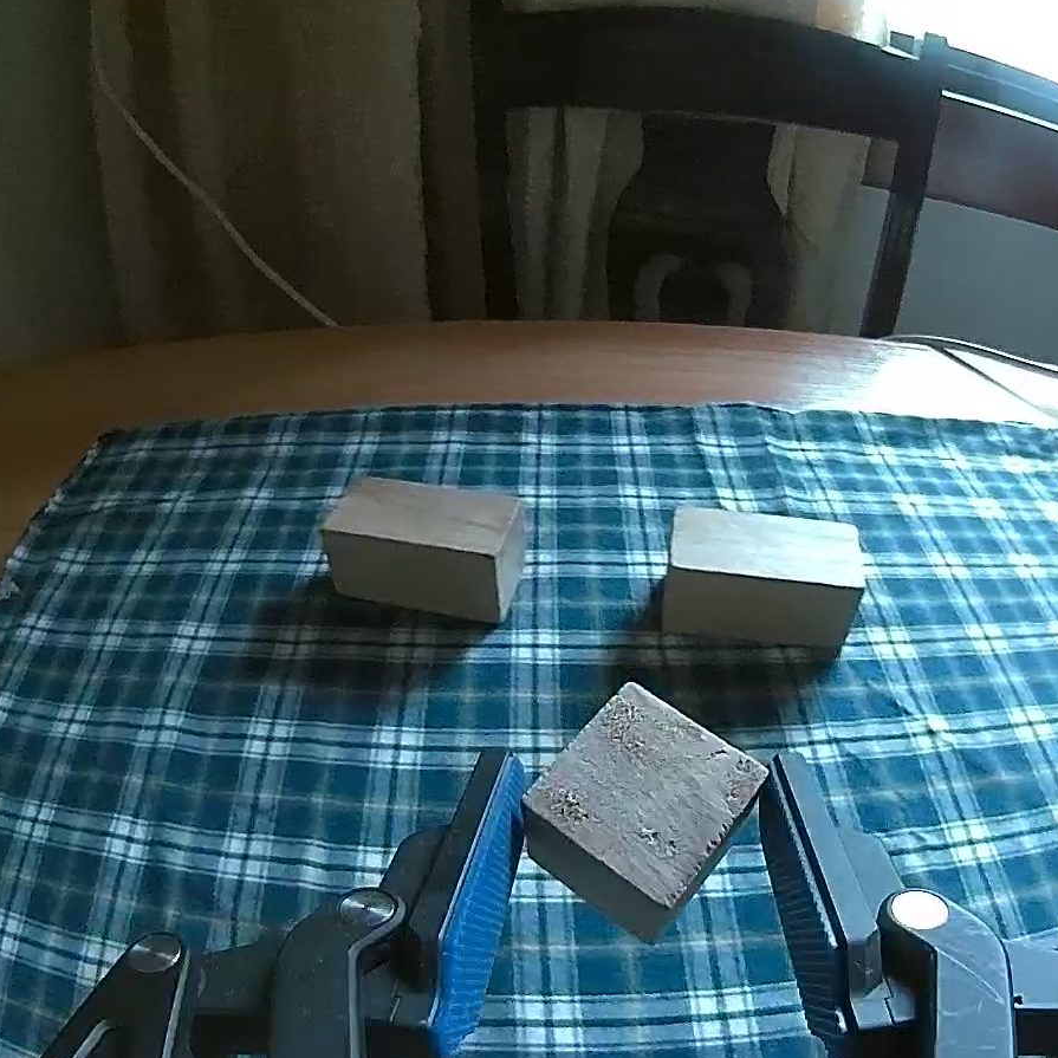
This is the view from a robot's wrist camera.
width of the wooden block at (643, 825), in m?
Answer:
0.031 m.
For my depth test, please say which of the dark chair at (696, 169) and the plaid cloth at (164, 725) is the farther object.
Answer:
The dark chair.
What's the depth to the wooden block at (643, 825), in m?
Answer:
0.108 m.
